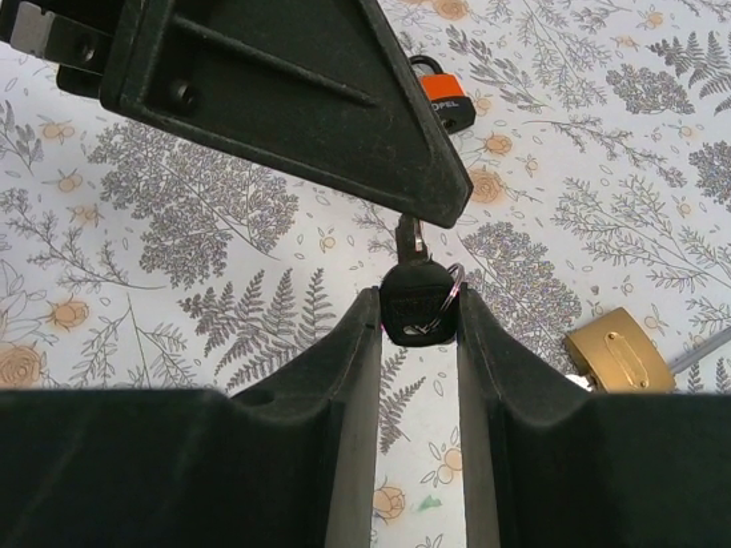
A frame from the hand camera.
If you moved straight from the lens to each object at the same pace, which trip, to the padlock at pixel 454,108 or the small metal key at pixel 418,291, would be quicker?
The small metal key
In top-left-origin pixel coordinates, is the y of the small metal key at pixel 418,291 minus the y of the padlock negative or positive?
Positive
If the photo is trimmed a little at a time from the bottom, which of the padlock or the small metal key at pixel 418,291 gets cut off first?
The small metal key
